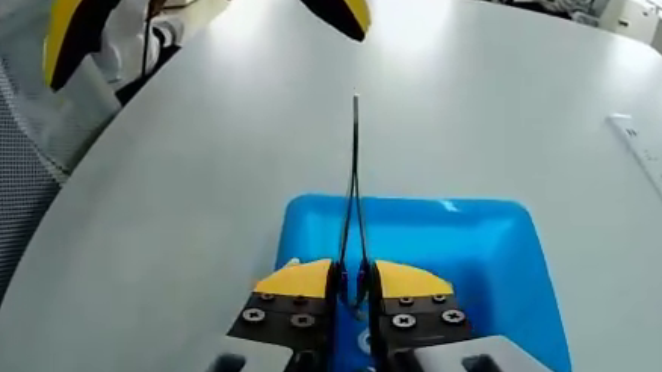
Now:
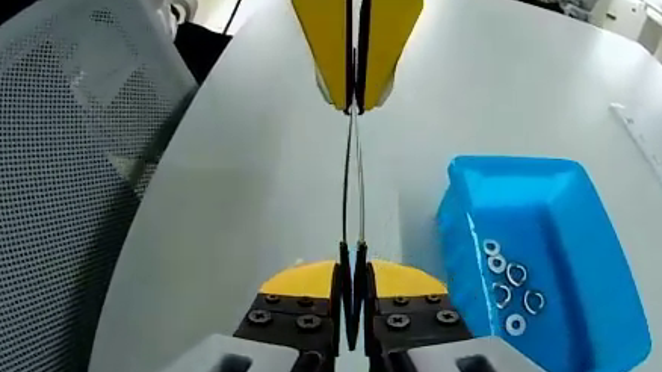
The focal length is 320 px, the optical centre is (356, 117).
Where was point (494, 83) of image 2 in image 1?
[450, 98]
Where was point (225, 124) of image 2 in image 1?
[128, 150]
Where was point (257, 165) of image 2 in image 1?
[140, 194]
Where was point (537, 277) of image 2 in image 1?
hidden
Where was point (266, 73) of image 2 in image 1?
[184, 96]
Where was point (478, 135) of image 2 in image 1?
[406, 164]
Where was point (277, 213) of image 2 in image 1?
[140, 246]
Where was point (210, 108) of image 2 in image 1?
[123, 133]
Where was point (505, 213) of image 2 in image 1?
hidden
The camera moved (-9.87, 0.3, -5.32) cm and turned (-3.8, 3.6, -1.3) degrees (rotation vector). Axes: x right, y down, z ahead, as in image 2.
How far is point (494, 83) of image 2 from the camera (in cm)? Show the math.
In image 1: (450, 98)
Lens distortion: too large to triangulate
Depth ~ 38.2 cm
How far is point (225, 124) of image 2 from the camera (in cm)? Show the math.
In image 1: (128, 150)
Lens distortion: too large to triangulate
Depth ~ 27.1 cm
